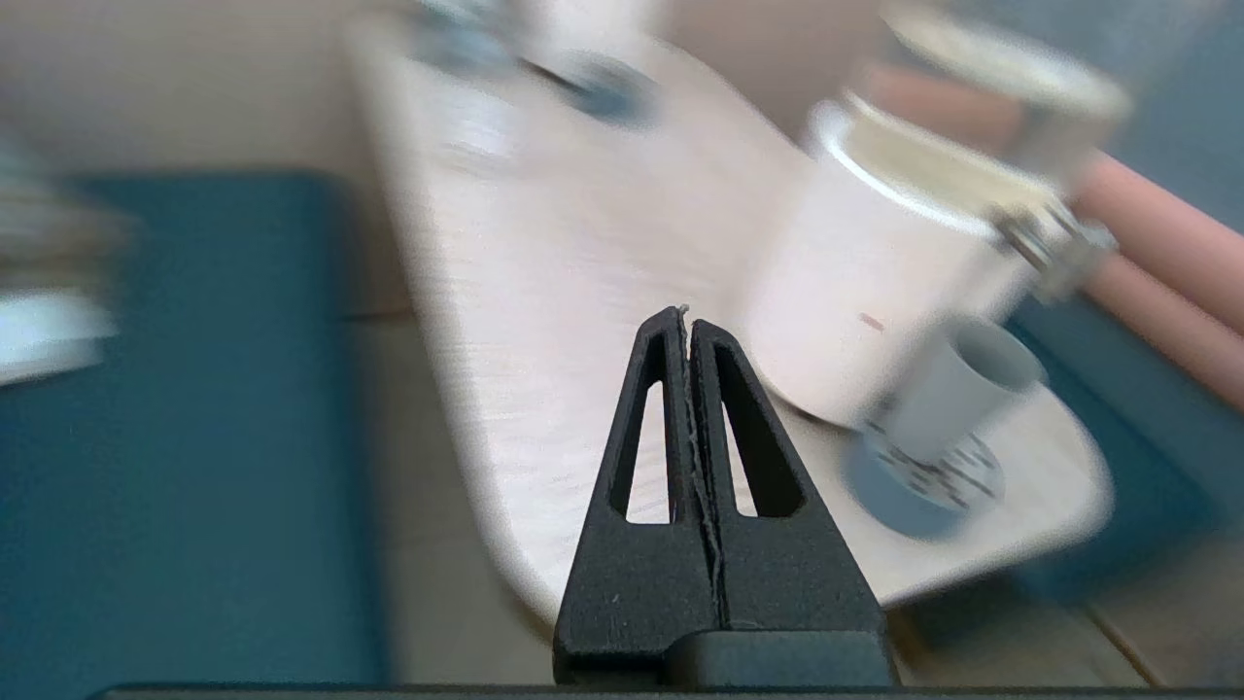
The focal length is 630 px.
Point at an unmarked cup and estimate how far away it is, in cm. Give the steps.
Pixel: (969, 372)
Edges: (885, 435), (1013, 337)
Size in the image = √((1013 − 885)² + (435 − 337)²) = 161 px
Actual size ≈ 13.0 cm
Distance = focal length × actual size ÷ size in the image = 630 × 13.0 ÷ 161 = 50.9 cm
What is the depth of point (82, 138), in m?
1.105
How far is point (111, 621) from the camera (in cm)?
64.0
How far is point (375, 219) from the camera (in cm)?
142.0
